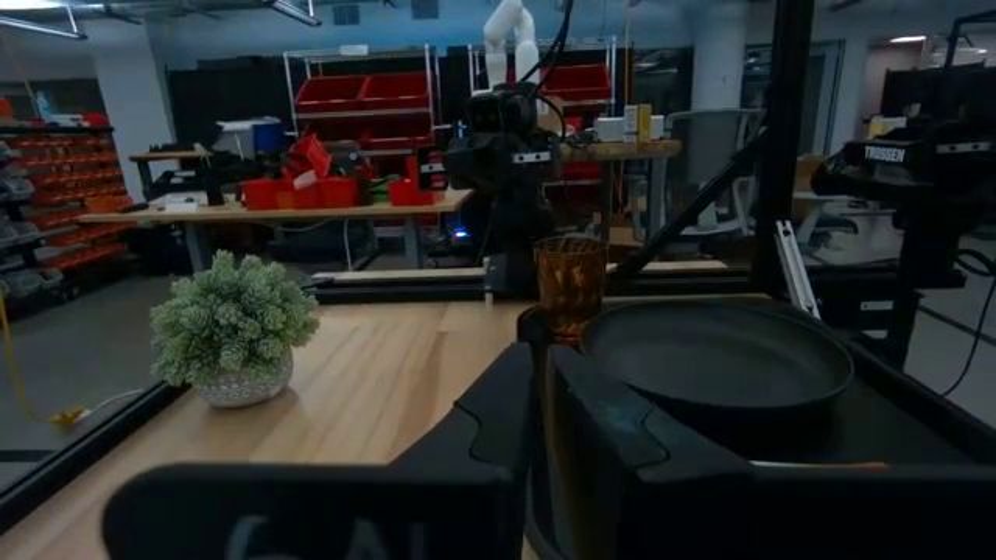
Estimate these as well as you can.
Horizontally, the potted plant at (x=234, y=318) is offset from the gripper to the left.
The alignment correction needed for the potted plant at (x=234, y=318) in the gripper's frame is 25 centimeters to the left and 12 centimeters down.
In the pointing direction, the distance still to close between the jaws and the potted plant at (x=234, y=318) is 31 centimeters.
